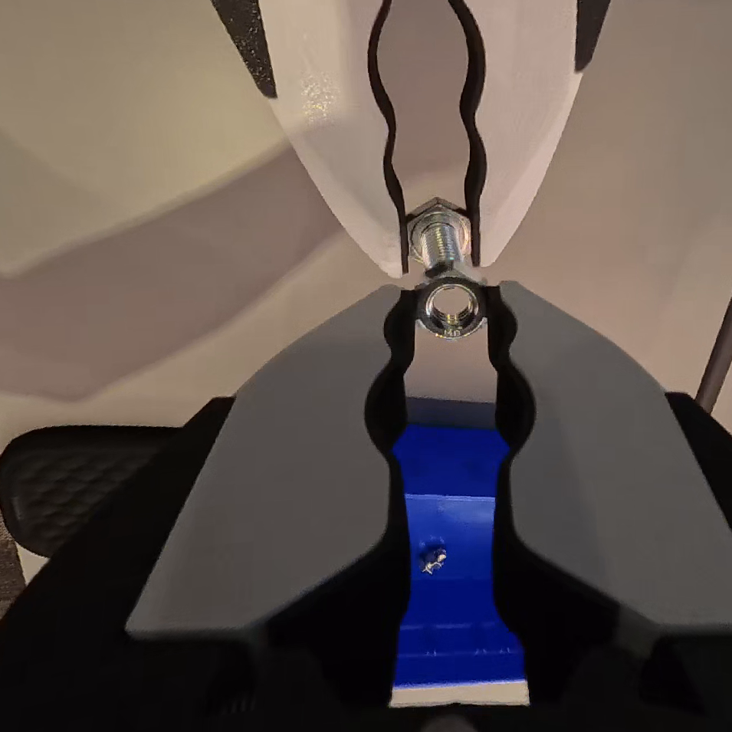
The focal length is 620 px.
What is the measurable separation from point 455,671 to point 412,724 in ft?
1.85

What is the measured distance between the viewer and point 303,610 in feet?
0.23

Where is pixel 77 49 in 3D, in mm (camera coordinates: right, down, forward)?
(-162, -185, 377)

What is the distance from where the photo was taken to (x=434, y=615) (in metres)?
0.60

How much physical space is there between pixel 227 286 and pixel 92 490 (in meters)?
0.20

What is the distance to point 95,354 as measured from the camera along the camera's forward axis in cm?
48.2

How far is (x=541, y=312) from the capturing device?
0.369ft

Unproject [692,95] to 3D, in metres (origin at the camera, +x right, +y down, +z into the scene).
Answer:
(0.232, -0.191, 0.392)

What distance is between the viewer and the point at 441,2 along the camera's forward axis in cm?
36.4

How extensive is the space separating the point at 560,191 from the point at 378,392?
1.249 ft

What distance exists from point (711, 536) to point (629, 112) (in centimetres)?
41.1

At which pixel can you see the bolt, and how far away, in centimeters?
(435, 239), 14.8 centimeters

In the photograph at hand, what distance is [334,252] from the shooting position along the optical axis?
44.8 cm

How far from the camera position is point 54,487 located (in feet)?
1.70

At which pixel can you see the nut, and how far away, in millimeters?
(447, 310), 143 millimeters

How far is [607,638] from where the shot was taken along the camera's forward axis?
0.06 meters
